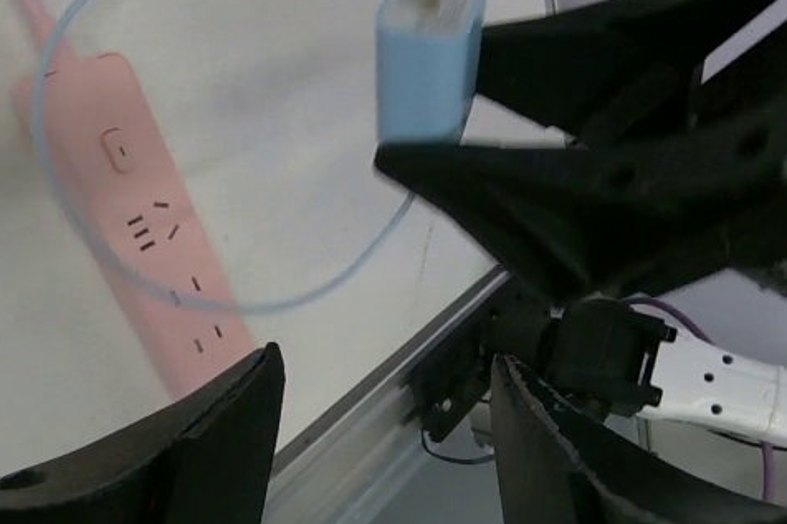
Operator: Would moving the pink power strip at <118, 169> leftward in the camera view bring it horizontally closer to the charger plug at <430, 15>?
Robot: no
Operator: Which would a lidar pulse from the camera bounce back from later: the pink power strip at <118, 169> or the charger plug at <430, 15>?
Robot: the pink power strip
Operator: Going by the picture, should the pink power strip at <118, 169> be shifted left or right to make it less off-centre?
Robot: right
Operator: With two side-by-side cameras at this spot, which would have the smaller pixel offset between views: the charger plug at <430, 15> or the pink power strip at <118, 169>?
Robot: the pink power strip
